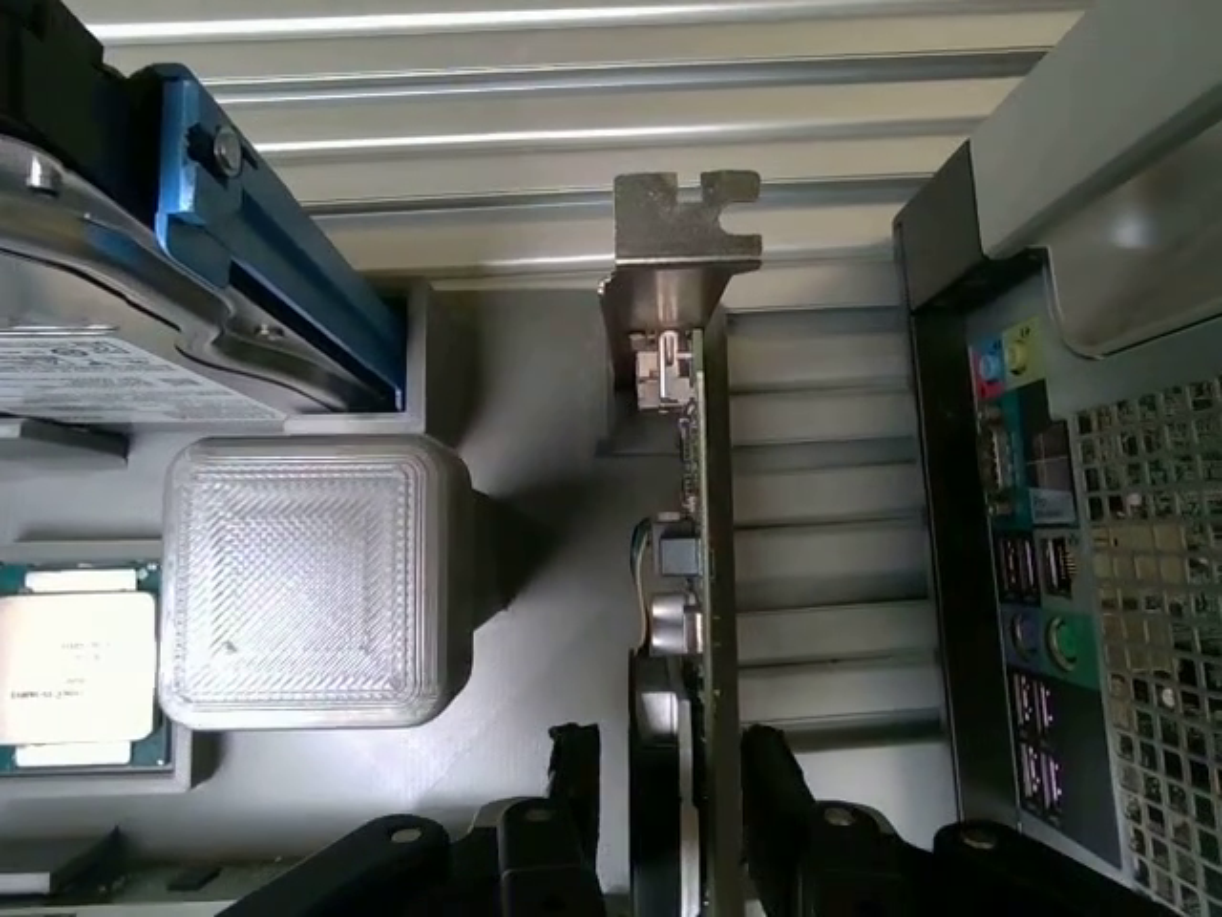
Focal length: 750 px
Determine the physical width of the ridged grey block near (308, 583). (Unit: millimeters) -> approximately 29 millimeters
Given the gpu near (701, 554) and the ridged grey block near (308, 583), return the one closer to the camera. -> the ridged grey block
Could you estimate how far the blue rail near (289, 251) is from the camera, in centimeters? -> approximately 11.7 centimeters
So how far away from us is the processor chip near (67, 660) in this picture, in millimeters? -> approximately 191 millimeters
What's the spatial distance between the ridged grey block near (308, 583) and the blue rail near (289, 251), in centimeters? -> approximately 6.8 centimeters
